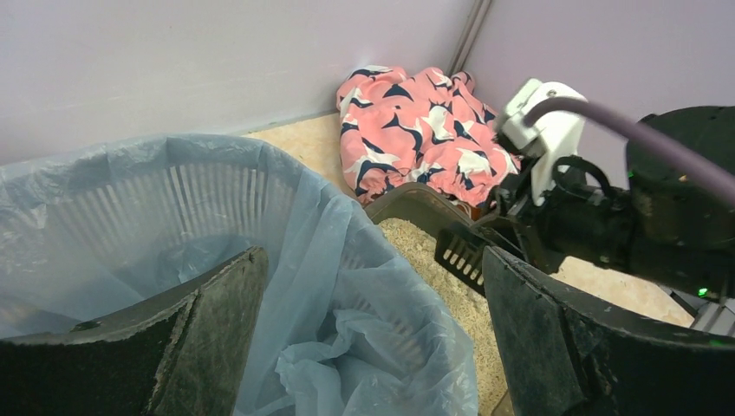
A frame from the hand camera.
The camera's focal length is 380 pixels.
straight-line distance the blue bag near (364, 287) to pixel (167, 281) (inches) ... 7
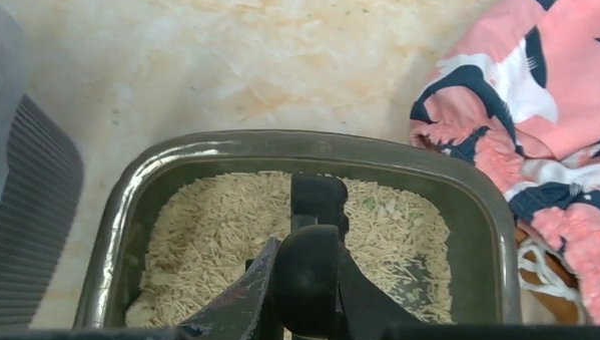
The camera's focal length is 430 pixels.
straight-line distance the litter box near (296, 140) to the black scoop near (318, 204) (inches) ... 2
